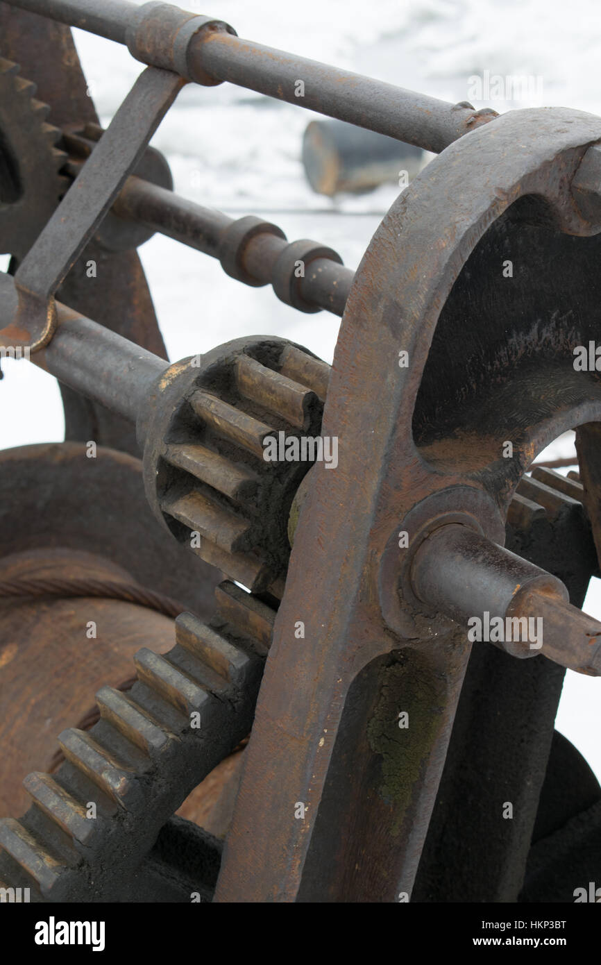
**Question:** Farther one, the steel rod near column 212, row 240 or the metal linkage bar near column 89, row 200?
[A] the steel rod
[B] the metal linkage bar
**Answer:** A

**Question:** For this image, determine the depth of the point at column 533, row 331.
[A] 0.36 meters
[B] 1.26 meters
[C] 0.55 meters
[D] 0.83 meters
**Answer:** B

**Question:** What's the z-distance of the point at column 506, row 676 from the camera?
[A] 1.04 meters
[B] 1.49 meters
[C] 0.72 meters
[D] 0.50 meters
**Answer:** B

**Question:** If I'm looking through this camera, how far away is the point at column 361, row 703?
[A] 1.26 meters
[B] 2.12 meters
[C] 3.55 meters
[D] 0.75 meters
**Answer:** A

